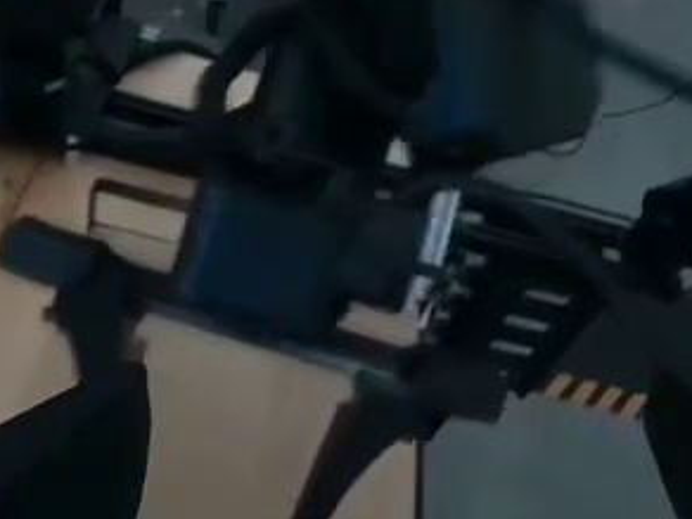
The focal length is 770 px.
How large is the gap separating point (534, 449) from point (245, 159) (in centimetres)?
145.0

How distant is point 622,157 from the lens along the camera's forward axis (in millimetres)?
2468

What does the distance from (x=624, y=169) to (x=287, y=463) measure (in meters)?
2.147

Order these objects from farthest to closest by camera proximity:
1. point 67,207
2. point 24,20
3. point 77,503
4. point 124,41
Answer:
point 124,41
point 67,207
point 24,20
point 77,503

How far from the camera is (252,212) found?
0.754 ft

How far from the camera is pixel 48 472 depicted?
0.074 m

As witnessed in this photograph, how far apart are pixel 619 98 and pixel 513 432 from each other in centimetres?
157.6

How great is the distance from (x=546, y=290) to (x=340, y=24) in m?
0.550

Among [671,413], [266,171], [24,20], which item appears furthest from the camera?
[24,20]

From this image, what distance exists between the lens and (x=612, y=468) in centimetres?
160.1

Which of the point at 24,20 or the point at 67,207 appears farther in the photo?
the point at 67,207

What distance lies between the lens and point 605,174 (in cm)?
237.6

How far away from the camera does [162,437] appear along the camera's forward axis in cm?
52.5

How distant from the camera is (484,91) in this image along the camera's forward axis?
0.216 meters

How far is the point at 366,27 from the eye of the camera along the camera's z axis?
0.814ft

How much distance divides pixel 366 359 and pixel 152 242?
40.6cm

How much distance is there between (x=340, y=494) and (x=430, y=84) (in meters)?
0.145

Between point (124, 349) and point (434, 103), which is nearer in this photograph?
point (434, 103)

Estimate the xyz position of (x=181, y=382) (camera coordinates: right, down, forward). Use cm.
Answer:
(-12.0, 9.0, 55.5)

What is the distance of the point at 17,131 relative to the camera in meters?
0.671

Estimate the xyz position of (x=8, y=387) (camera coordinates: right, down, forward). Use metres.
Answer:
(-0.232, 0.088, 0.523)

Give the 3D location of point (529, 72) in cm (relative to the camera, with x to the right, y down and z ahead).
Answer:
(5.4, -5.5, 22.6)

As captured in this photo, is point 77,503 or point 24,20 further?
point 24,20
